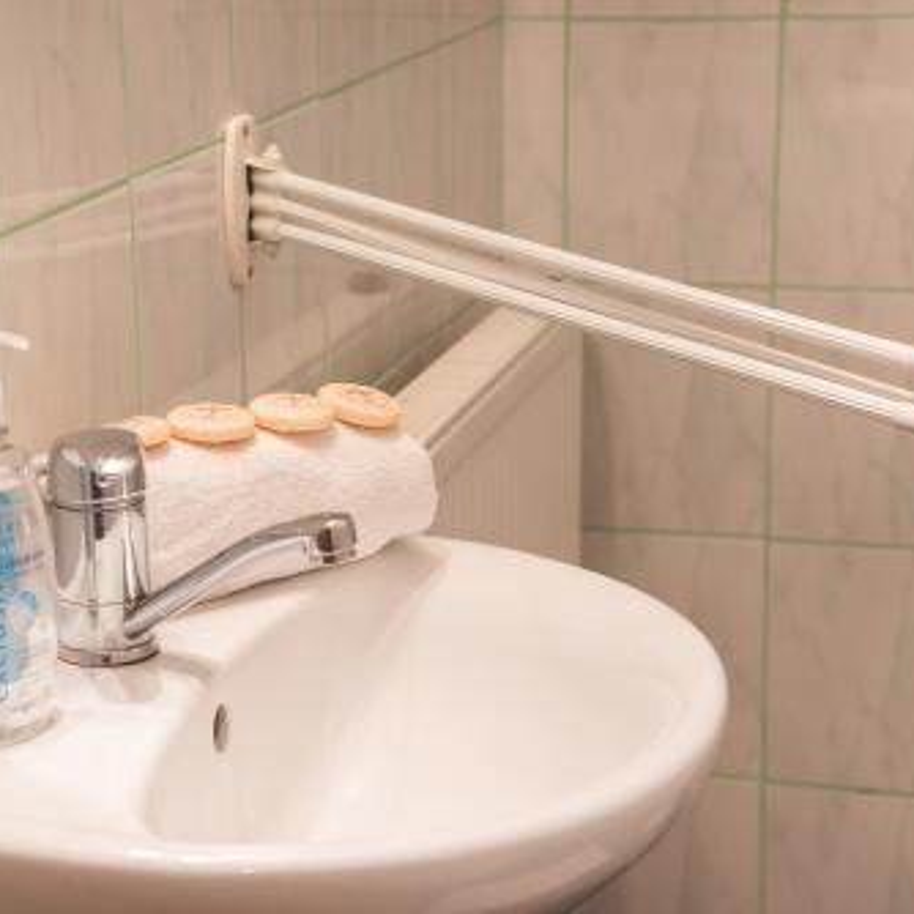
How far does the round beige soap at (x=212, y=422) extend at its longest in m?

It measures roughly 0.05 m.

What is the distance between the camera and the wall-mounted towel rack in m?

About 1.88 m.

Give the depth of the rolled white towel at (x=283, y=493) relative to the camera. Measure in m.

Approximately 1.68 m.

